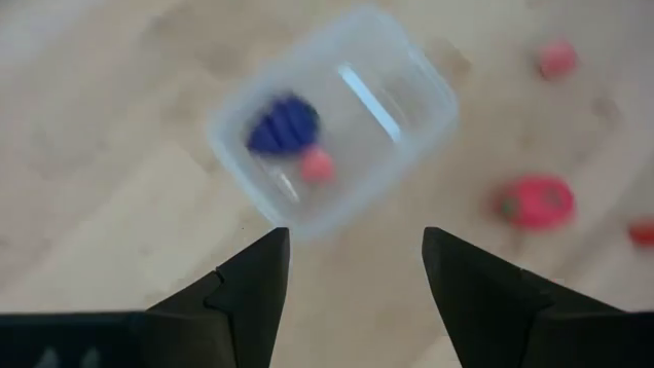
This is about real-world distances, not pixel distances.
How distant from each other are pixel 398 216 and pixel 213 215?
6.47 inches

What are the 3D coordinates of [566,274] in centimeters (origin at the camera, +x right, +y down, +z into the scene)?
(22.3, 8.5, 30.5)

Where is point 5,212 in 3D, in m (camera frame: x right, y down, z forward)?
(-0.272, 0.024, 0.281)

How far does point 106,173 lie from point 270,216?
0.15m

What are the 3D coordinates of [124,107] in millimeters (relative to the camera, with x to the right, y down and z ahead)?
(-179, -68, 295)

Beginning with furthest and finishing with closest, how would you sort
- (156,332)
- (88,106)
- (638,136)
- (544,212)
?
(638,136) → (88,106) → (544,212) → (156,332)

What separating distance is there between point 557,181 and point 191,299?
301 millimetres

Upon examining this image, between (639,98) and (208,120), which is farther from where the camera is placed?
(639,98)

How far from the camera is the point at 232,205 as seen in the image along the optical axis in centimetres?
29.3

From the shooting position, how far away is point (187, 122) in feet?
0.97

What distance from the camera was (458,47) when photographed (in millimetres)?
320

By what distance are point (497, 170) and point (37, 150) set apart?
41.2cm

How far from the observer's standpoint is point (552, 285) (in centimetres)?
6.6

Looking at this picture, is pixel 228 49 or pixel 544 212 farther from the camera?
pixel 228 49

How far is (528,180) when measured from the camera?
0.892 ft

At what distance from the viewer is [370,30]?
316mm

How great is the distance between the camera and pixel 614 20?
1.090ft

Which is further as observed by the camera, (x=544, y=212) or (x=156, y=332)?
(x=544, y=212)

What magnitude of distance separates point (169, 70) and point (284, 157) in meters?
0.14

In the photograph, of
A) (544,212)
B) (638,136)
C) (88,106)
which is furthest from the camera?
(638,136)

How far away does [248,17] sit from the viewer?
309 millimetres

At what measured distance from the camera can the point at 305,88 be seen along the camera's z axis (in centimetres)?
30.6

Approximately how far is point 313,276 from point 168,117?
0.19 meters
